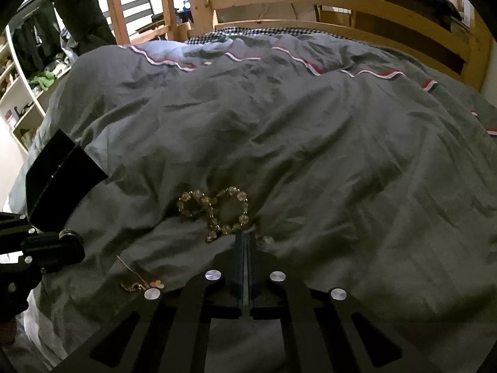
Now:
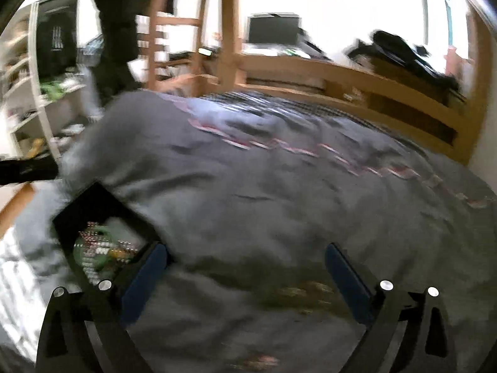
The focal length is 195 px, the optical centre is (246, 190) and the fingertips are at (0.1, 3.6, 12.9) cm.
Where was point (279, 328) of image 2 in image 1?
[173, 241]
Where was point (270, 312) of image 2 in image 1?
[166, 222]
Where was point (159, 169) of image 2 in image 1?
[109, 106]
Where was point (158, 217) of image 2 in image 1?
[98, 144]
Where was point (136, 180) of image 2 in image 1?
[92, 121]
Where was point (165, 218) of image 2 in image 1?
[104, 143]
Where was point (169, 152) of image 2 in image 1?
[119, 90]
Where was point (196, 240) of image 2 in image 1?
[120, 153]
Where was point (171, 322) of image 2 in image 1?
[83, 232]
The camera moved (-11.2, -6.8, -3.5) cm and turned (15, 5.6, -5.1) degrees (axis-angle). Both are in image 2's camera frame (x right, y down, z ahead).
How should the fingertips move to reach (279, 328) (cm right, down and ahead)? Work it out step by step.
In image 1: (173, 241)
Lens distortion: too large to triangulate
Depth by eye ≈ 16.5 cm
Right of the camera ≈ 3.4 cm
Down from the camera ≈ 14.4 cm
From the fingertips = (right, down, depth) − fingertips = (3.4, 14.4, 16.5) − (0.1, 3.6, 12.9) = (3.3, 10.8, 3.6) cm
If I closed now, would that point be between the fingertips? no
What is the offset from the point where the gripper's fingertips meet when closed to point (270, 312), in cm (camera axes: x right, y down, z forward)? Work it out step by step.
In image 1: (166, 222)
Lens distortion: noticeable, but triangulation still works here
Corrected for the turn = (166, 222) rotated by (-15, -5.6, 5.1) degrees = (130, 272)
Shift in x = 130 − 270 = -140 px
Pixels from centre = 130 − 246 = -116 px
Depth = (focal length × move right − pixels from centre × move ahead) / shift = (195 × (-11.2) − (-116) × (-3.5)) / (-140) = (-2184 − 406) / (-140) = -2590 / (-140) = 18.5 cm
Right of the camera ≈ 2.6 cm
Down from the camera ≈ 13.5 cm
From the fingertips = (right, down, depth) − fingertips = (2.6, 13.5, 18.5) − (0.1, 3.6, 12.9) = (2.5, 9.9, 5.6) cm
If I closed now, would that point be between the fingertips? no
